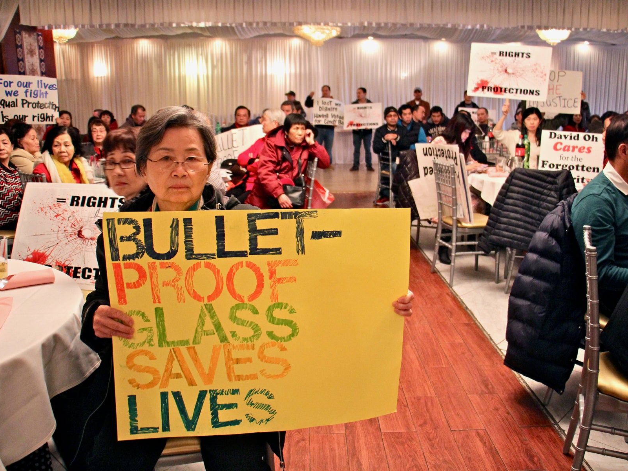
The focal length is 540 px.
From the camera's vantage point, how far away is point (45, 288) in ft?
5.78

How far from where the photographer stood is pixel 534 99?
508 centimetres

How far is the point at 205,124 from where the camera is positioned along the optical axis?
1451 millimetres

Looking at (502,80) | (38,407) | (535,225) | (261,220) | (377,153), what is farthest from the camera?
(377,153)

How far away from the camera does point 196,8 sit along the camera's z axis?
854 centimetres

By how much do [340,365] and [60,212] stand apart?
1.75 m

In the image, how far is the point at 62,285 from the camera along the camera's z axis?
180 centimetres

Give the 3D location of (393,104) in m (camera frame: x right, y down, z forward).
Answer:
(2.15, -3.56, 14.66)

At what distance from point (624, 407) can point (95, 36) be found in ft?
42.8

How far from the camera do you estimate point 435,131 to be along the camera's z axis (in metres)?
8.86

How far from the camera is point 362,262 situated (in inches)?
46.4

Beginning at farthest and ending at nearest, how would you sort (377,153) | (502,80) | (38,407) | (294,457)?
(377,153)
(502,80)
(294,457)
(38,407)

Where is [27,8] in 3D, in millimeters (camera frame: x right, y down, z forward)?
(-4386, -3469, 8383)

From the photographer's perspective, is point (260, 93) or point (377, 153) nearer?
point (377, 153)

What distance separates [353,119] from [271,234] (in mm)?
10521

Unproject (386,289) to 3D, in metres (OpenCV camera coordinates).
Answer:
(0.16, 0.12, 1.20)

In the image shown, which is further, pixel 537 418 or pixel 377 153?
pixel 377 153

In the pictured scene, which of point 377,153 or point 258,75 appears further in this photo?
point 258,75

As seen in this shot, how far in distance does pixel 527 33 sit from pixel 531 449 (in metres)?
11.1

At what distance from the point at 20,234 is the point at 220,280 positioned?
167 centimetres

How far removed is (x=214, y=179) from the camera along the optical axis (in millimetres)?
3710

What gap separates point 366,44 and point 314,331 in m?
14.1

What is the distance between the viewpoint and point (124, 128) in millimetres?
2184
